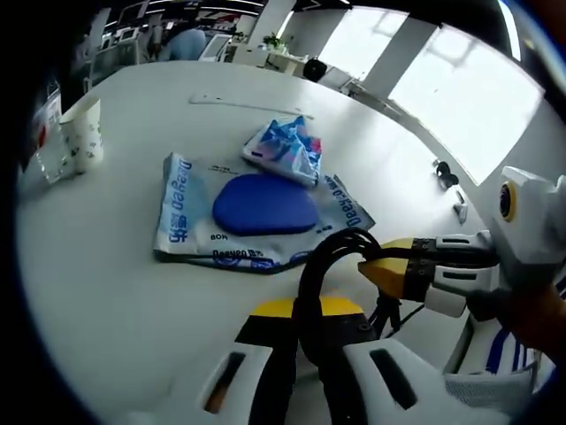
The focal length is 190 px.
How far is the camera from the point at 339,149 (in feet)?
1.185

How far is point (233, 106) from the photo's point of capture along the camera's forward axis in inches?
12.19

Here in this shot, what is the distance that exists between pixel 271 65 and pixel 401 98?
124.64 inches

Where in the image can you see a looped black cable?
(329, 256)

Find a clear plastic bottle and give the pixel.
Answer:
[42, 142]

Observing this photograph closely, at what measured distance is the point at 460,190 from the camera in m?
1.026

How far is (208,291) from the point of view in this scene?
0.400 feet

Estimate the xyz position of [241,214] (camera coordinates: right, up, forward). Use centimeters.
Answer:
(-5.3, 0.3, 16.3)

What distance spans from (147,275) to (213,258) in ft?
0.198

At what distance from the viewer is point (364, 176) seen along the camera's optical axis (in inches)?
13.08

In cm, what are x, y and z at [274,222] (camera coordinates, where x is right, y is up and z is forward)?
(-2.4, -0.4, 17.4)

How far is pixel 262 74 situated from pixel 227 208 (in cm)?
71.0

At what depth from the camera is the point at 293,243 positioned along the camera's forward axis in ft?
0.578

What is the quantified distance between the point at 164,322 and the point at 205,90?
45.6 cm

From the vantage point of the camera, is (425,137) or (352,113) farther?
(425,137)

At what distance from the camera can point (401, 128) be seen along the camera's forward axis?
114.8 centimetres

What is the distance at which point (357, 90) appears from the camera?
2.275 meters

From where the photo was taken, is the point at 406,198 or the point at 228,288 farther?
the point at 406,198
